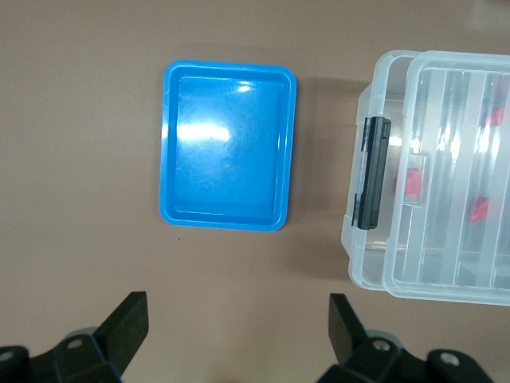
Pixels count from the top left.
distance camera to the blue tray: 25.4 in
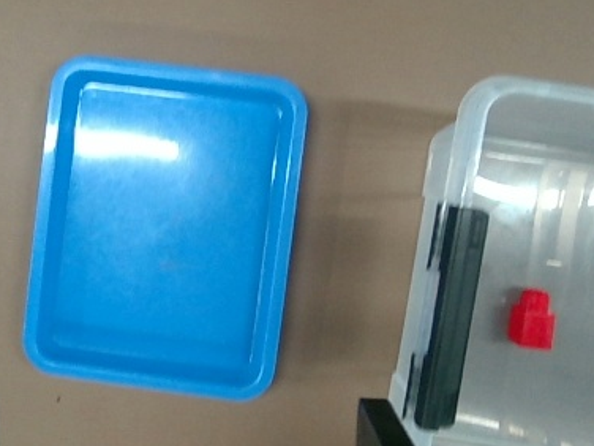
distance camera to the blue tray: 25.6 in
